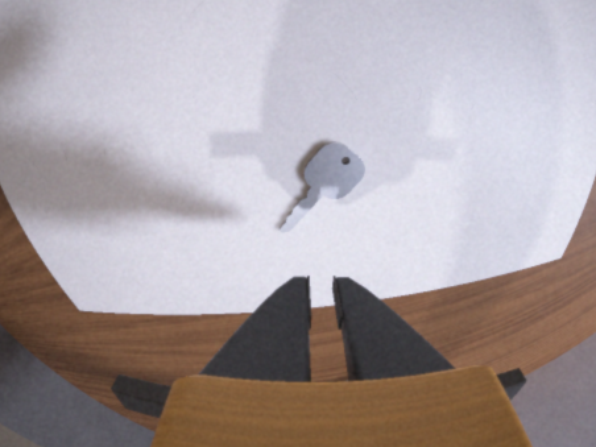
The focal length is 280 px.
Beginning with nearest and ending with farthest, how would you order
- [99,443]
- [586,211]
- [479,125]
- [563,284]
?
[479,125], [586,211], [563,284], [99,443]

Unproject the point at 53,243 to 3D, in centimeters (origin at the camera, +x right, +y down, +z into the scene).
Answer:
(-17.6, 1.4, 14.6)

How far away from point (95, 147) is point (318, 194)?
116mm

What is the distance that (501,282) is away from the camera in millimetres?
187

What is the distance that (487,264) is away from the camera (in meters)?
0.168

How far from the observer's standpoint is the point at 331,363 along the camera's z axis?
0.781 feet

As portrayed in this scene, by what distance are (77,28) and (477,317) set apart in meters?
0.350

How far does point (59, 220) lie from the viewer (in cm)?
13.6

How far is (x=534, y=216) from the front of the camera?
0.146m

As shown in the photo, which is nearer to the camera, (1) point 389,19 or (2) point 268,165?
(1) point 389,19

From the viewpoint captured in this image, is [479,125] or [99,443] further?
[99,443]

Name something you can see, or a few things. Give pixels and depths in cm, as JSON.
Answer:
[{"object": "key", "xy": [326, 178], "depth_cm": 12.5}]

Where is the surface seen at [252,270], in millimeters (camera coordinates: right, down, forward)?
(-27, 28, 161)

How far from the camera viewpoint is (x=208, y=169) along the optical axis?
0.406ft

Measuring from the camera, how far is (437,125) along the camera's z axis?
114 mm

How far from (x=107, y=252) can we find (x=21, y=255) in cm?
11.6

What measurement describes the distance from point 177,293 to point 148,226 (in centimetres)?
5.6

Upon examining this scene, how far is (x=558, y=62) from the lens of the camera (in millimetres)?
87
